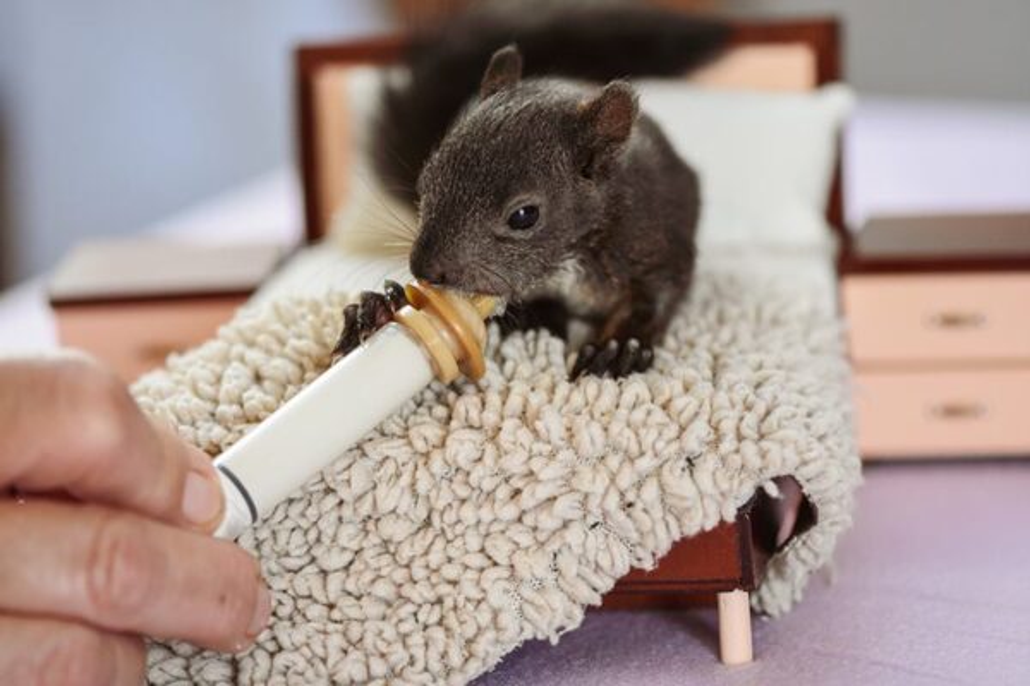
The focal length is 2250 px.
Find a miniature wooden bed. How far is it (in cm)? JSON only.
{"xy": [739, 66], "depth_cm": 57.0}
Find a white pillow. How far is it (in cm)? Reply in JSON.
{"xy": [754, 156], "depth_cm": 54.8}
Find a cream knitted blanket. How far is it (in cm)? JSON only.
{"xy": [515, 481], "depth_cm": 37.4}
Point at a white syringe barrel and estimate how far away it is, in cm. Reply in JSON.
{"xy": [320, 426], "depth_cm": 36.5}
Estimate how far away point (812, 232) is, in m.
0.537
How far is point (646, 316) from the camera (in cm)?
41.4
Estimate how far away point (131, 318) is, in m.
0.527
